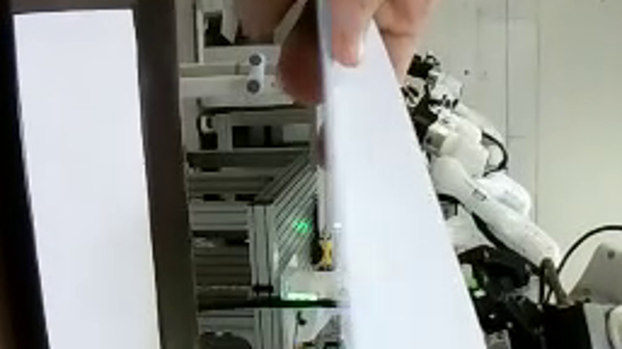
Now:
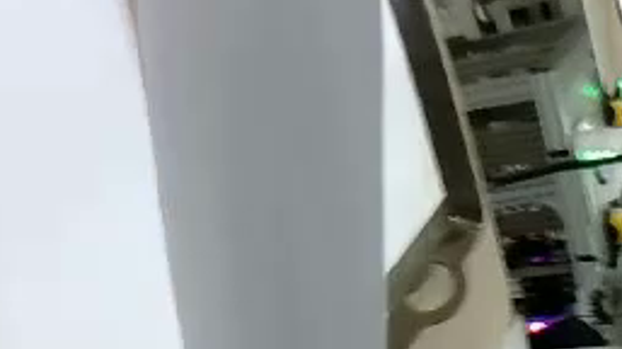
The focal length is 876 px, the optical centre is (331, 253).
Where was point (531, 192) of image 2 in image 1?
[228, 322]
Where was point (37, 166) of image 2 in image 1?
out of view
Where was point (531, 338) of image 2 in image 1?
out of view
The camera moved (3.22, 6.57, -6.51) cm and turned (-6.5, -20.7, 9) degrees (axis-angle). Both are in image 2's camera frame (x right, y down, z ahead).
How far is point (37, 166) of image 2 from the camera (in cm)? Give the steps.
Match in image 1: out of view, so can't triangulate
Depth by eye ~ 38.5 cm
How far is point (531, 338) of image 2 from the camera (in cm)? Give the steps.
Match in image 1: out of view, so can't triangulate
Depth by eye ~ 300.7 cm
